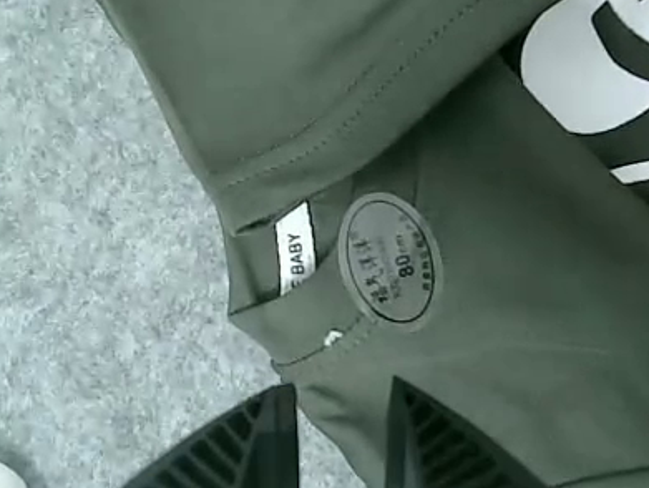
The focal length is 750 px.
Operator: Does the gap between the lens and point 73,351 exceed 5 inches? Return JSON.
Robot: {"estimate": true}
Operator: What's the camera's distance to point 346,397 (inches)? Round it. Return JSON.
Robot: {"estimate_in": 8}
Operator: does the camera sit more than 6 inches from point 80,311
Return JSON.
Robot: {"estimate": true}
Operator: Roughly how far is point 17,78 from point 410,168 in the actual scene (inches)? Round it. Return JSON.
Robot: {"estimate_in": 5}
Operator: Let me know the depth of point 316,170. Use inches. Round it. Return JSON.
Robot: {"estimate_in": 8}
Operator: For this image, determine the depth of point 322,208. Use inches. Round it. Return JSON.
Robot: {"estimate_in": 8}
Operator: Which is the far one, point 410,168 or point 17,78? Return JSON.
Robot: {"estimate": "point 17,78"}
